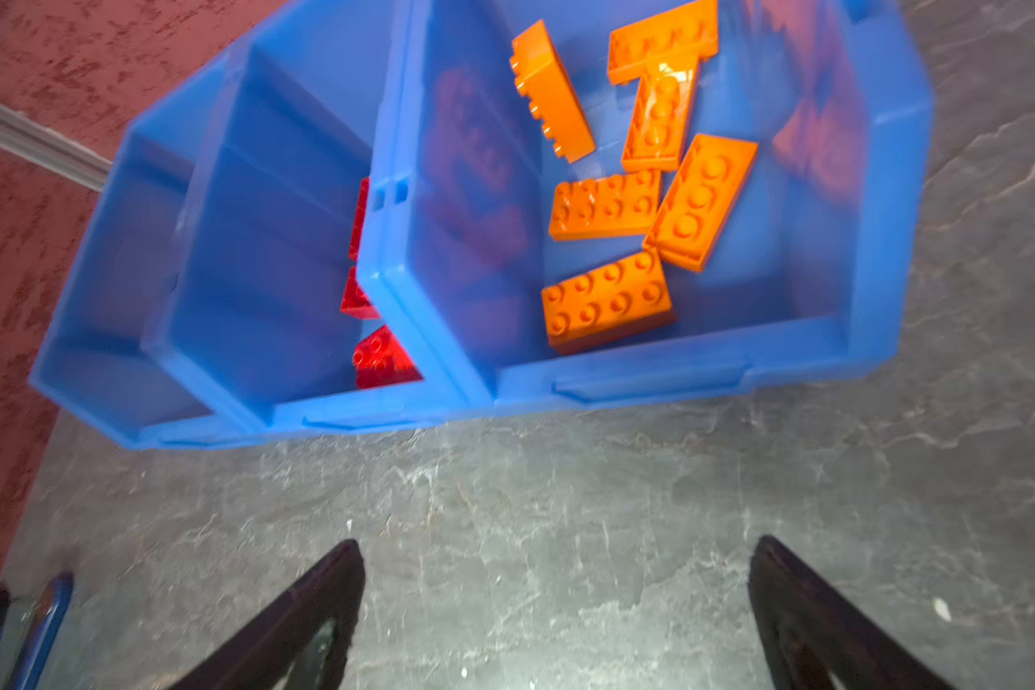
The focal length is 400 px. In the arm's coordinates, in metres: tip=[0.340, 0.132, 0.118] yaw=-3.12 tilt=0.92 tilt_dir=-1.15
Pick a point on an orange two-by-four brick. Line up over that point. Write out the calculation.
Orange two-by-four brick: pixel (705, 190)
Where the gripper would land: (652, 531)
Gap right in the image ≈ 0.045 m
Gap up in the image ≈ 0.148 m
Image right, in the arm's axes = (cos(yaw), sin(yaw)) = (cos(-3.12), sin(-3.12)) = (-1.000, -0.022)
Image up, in the arm's axes = (-sin(yaw), cos(yaw)) = (0.022, -1.000)
Move = gap right · image right + gap up · image up = 0.045 · (-1.000, -0.022) + 0.148 · (0.022, -1.000) = (-0.042, -0.149) m
Target = tip + move = (0.340, 0.132) + (-0.042, -0.149) = (0.298, -0.017) m
Distance to move = √((-0.042)² + (-0.149)²) = 0.155 m
Lined up before the move (within 0.02 m)? 0.155 ≥ 0.02, so no
